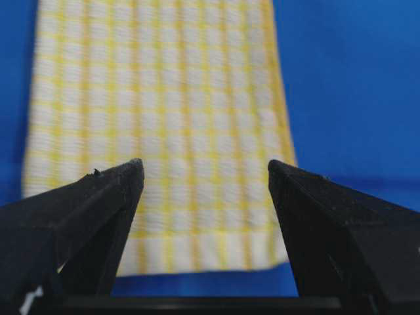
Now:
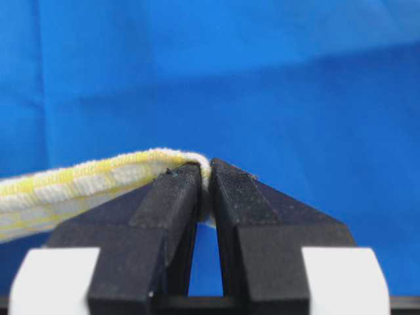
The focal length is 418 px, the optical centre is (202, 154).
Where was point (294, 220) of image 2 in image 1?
on the gripper
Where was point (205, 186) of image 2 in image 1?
moved
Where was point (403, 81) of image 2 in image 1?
out of view
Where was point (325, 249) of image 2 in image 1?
on the gripper
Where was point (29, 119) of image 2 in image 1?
out of view
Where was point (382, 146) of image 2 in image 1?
out of view
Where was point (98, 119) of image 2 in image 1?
out of view
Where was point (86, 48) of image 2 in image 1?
out of view
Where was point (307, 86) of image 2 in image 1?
out of view
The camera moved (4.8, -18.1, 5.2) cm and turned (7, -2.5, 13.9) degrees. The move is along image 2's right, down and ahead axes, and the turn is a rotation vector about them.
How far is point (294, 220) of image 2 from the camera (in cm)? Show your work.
Match in image 1: it moves with the camera, so can't triangulate
Depth by eye ~ 9.6 cm
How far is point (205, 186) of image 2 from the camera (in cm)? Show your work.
Match in image 1: it moved, so can't triangulate
Depth by eye ~ 15.6 cm
